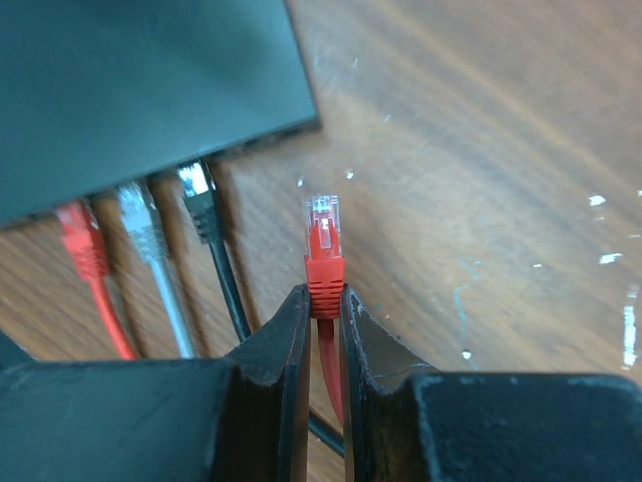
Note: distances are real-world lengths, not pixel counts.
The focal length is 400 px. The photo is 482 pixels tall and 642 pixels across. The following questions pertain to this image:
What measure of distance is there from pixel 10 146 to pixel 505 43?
0.679 feet

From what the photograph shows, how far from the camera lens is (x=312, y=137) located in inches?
6.78

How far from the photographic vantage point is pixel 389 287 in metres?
0.177

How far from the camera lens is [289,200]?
6.94 inches

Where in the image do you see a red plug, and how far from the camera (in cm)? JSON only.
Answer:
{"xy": [322, 235], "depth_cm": 13.3}

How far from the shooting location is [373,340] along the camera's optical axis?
9.5cm

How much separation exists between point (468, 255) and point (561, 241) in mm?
39

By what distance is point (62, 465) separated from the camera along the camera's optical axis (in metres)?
0.029

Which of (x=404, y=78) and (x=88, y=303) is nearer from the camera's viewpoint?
(x=404, y=78)

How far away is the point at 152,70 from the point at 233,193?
0.187 ft

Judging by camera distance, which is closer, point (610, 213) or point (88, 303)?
point (610, 213)

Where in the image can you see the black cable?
(206, 207)

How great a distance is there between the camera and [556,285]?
0.171 metres

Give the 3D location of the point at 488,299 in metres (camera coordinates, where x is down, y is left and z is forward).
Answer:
(0.023, -0.070, 0.174)

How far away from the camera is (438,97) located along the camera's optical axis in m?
0.166

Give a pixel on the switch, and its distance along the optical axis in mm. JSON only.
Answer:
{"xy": [131, 90], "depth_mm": 151}

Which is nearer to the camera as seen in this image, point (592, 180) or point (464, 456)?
point (464, 456)

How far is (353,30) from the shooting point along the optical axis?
0.544 ft

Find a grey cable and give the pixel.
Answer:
(145, 235)

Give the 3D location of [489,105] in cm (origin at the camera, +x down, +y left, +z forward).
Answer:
(-5.9, -6.7, 16.5)

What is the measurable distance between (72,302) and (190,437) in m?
0.196
